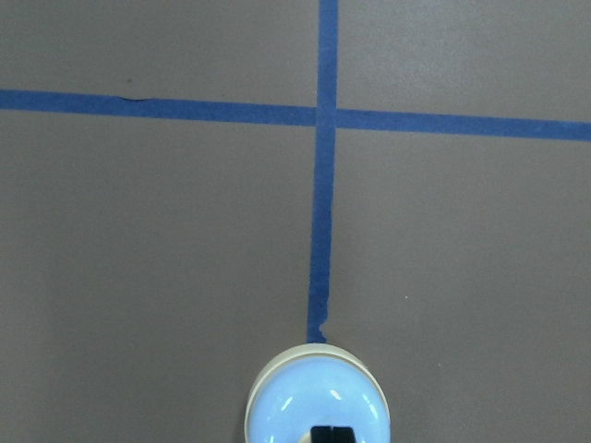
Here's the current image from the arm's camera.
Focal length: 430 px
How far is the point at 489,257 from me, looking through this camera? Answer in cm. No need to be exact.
21 centimetres
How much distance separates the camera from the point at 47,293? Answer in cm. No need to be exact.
20 centimetres
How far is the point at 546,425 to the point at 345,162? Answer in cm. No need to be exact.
16 centimetres
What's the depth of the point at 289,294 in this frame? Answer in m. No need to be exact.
0.20 metres
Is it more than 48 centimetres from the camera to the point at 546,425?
no
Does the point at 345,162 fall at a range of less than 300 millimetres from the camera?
yes
